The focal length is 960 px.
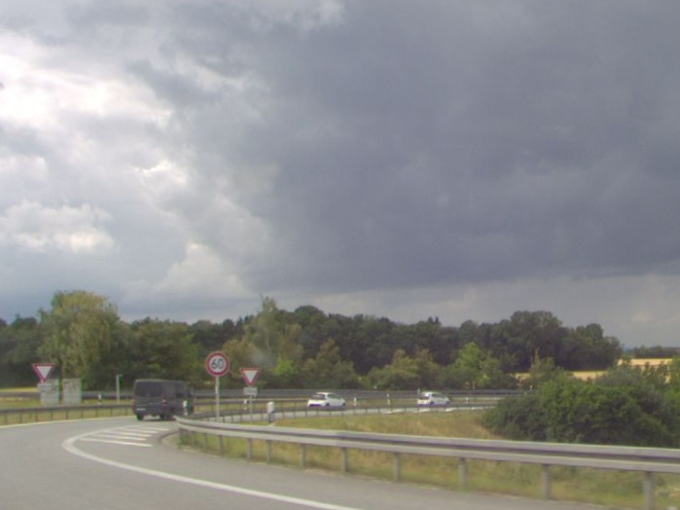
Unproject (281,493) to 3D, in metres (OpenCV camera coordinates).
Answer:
(-0.87, 3.48, 14.54)

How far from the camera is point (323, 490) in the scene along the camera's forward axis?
15173mm

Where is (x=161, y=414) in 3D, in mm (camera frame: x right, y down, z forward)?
(-9966, 8819, 56109)

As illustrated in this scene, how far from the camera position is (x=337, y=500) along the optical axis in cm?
1356

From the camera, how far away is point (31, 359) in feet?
185

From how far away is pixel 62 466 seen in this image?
20431 millimetres

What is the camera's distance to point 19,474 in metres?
18.3

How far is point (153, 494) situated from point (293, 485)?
2.56 meters

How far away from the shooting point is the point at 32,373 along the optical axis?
56270mm

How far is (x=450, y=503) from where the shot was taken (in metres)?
12.9

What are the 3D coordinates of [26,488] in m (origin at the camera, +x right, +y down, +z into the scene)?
(-4.75, 3.48, 15.30)

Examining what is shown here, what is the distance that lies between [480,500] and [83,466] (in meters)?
10.4

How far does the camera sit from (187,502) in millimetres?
13338

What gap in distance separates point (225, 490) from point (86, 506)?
9.46 ft

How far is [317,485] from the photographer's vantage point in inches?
637

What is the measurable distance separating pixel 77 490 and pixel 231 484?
2394 mm
